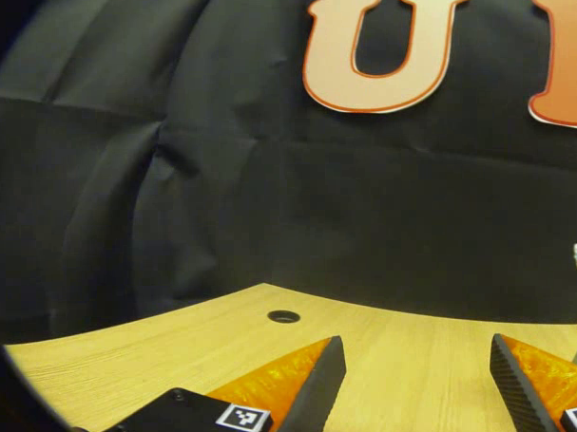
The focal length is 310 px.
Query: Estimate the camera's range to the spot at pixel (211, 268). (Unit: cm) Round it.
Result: 69cm
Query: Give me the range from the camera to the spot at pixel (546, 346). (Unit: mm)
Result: 314mm
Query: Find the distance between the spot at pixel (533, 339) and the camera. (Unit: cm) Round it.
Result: 34cm
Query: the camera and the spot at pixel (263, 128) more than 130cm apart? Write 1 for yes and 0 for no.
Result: 0
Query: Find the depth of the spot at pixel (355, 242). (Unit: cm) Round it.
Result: 54cm
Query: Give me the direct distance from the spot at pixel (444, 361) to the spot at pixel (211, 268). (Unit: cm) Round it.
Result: 52cm
